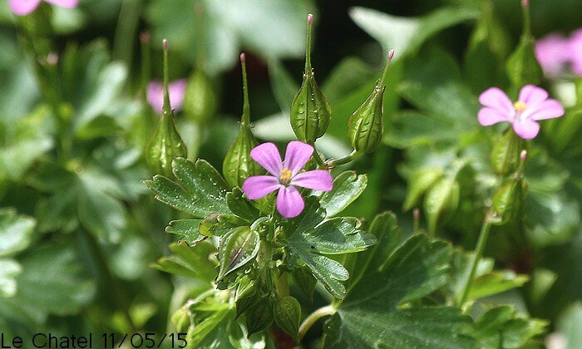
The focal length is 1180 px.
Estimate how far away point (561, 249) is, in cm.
21.3
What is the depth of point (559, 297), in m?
0.212
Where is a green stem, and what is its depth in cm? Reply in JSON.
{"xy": [476, 258], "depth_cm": 17.0}
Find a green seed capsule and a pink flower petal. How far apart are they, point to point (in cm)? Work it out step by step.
Green seed capsule: at (165, 133), depth ≈ 16.3 cm
Pink flower petal: at (313, 180), depth ≈ 14.7 cm
Difference across the image ≈ 2.1 cm
Depth difference = 16.3 - 14.7 = 1.6 cm
Straight-line distance = √(difference across the image² + depth difference²) = √(2.1² + 1.6²) = 2.6 cm
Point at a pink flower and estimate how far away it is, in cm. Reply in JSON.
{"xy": [285, 176], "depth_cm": 15.0}
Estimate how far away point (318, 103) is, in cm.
15.4
